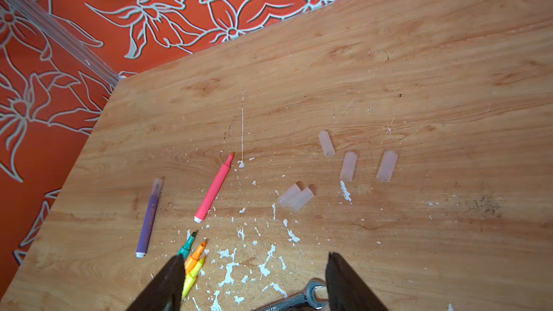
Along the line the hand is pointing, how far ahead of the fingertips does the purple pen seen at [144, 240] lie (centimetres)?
21.0 cm from the fingertips.
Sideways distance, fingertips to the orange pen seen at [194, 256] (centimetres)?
8.9 cm to the left or so.
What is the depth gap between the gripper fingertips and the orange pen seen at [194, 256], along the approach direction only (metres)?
0.159 m forward.
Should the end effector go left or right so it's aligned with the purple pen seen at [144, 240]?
The purple pen seen at [144, 240]? left.
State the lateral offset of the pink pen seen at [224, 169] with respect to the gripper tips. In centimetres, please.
About 5.0 cm to the left, I think.
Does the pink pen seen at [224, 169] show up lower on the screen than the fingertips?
No.
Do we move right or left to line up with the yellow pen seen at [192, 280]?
Left, judging by the image.
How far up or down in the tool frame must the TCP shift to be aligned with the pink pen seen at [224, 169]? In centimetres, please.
The up/down move of the end effector in its own frame that lines it up with the pink pen seen at [224, 169] is 13.0 cm down.
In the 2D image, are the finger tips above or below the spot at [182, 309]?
In the 2D image, the finger tips are above the spot at [182, 309].
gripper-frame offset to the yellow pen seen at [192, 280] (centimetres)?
The fingertips will meet the yellow pen seen at [192, 280] after a gripper-frame move of 8.8 cm to the left, 22.2 cm down and 13.5 cm forward.
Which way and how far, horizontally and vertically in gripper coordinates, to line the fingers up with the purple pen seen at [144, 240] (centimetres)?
Move the gripper 19.2 cm to the left and 23.4 cm down.
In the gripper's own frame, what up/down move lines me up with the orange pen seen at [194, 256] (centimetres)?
For the arm to point straight at the orange pen seen at [194, 256], its up/down shift in the end effector's frame is 20.7 cm down.
